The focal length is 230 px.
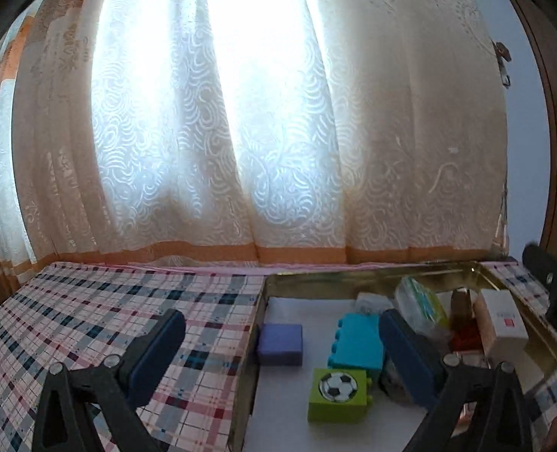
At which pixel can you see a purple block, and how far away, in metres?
(280, 344), 0.182 metres

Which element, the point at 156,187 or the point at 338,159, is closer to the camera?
the point at 338,159

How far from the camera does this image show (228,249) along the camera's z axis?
373 millimetres

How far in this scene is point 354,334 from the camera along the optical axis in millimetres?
170

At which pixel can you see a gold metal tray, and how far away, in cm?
(263, 300), 22.7 cm

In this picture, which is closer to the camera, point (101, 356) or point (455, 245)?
point (101, 356)

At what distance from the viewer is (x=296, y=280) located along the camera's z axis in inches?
9.88

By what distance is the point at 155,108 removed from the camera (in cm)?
32.8

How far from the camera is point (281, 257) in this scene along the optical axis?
0.37m

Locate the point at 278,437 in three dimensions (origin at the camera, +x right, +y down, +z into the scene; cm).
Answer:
(-0.1, 14.9, 11.4)

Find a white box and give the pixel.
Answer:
(503, 323)

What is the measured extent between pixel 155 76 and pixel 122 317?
386mm

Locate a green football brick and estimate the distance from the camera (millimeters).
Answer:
(339,395), 117 millimeters

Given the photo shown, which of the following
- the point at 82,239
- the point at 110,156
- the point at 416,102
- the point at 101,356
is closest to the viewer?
the point at 101,356

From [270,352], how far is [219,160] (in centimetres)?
25.1

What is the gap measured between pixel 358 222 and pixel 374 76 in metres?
0.22

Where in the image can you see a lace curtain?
(250, 137)

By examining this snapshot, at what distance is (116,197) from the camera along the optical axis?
1.124 ft

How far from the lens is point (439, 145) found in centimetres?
26.4

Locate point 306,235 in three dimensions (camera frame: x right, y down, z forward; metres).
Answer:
(0.042, 0.014, 0.346)

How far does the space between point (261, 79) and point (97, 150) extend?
304mm

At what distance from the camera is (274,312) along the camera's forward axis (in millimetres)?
242

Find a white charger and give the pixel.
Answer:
(370,302)
